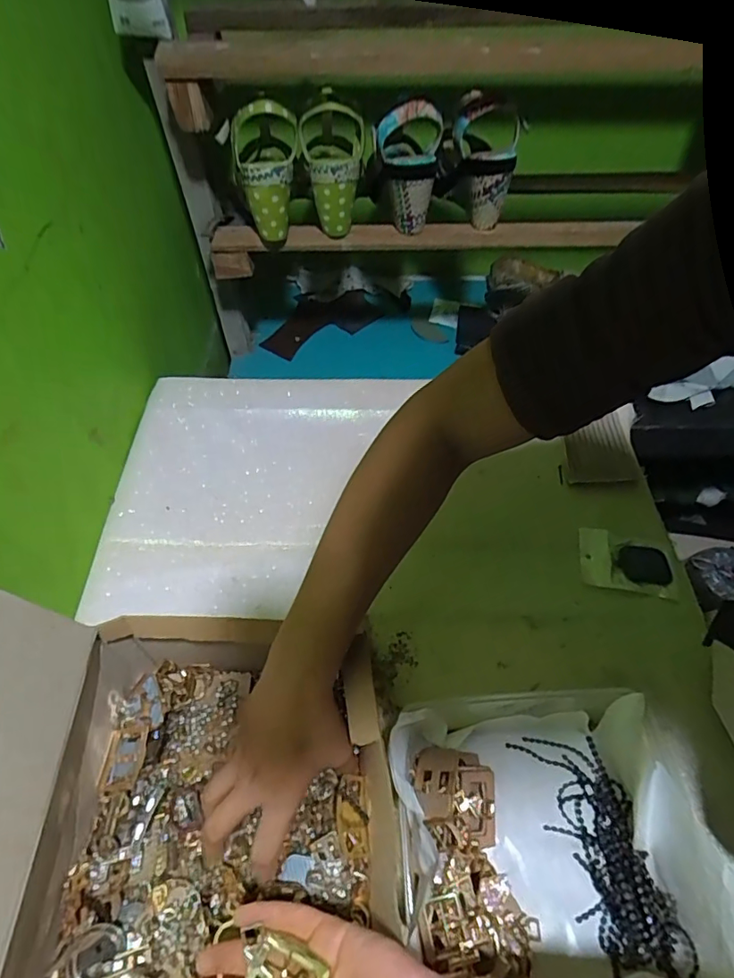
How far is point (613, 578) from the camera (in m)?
0.529
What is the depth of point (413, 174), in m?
0.607
